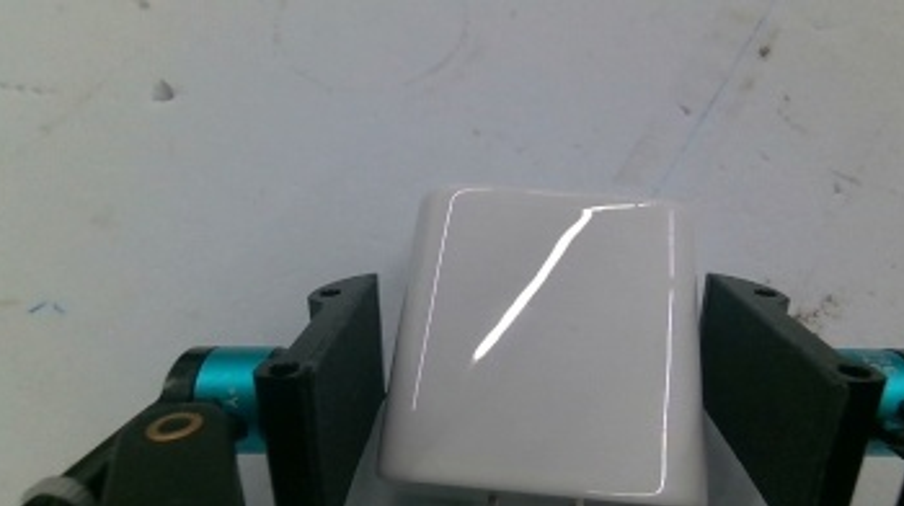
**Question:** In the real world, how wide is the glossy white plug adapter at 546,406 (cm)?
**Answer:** Roughly 4 centimeters.

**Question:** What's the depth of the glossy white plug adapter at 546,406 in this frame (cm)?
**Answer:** Roughly 7 centimeters.

